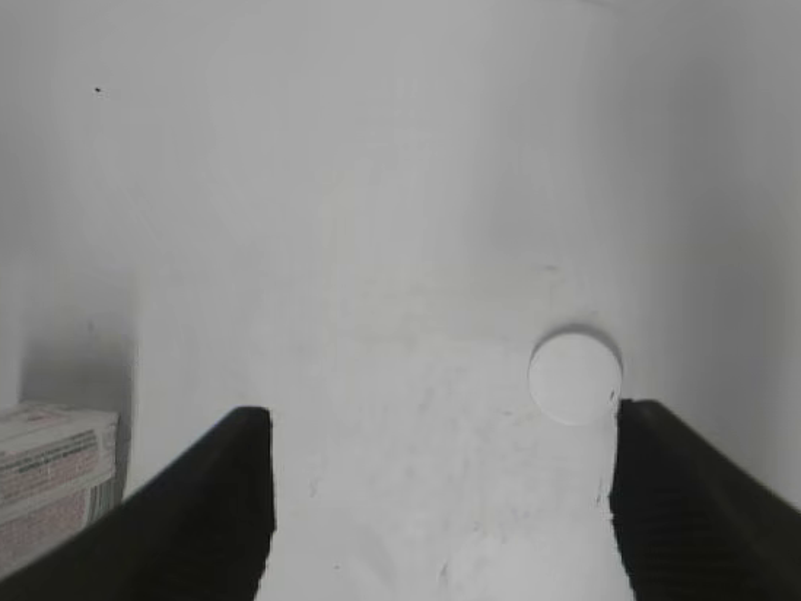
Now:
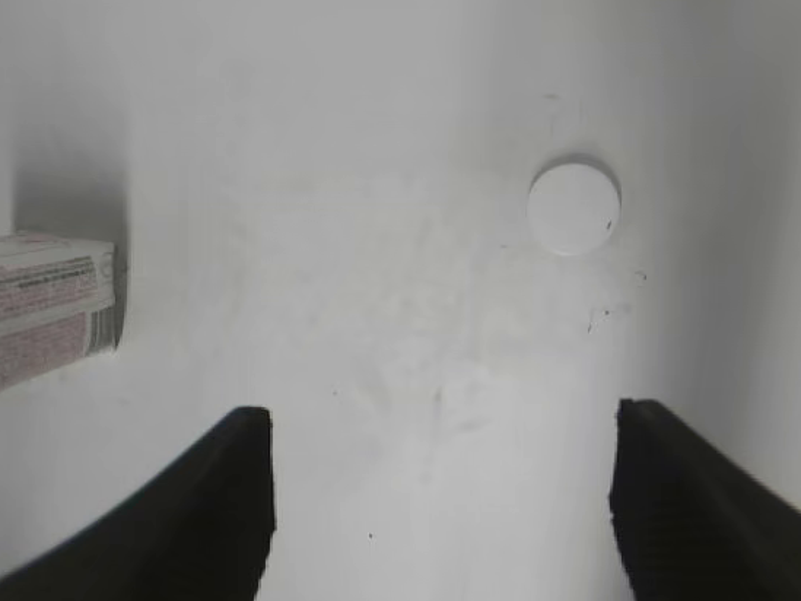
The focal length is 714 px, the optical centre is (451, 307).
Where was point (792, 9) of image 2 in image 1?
[779, 189]
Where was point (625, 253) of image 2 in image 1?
hidden
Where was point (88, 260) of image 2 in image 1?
[90, 434]
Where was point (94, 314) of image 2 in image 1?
[93, 489]
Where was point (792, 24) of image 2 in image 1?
[780, 202]
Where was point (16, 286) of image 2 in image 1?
[16, 471]
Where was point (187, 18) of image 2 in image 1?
[201, 199]
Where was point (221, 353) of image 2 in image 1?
hidden
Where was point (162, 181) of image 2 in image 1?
[169, 352]
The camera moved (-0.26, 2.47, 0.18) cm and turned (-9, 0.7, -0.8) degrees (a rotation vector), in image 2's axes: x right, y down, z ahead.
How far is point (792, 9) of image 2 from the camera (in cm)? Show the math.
Same point in image 1: (779, 189)
Lens distortion: small
Without the rotation = (779, 189) rotated by (9, -0.7, 0.8) degrees = (783, 76)
Disparity in y = 76 - 9 = 67 px
Pixels from centre = 76 - 307 = -231 px
Depth = (focal length · move down - pixels from centre · move ahead) / disparity = (714 · 2.47 - (-231) · 0.18) / 67 = (1763.58 - (-41.58)) / 67 = 1805.16 / 67 = 26.9 cm
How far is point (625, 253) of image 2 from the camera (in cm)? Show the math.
Same point in image 1: hidden, so can't triangulate
Depth ≈ 30.5 cm
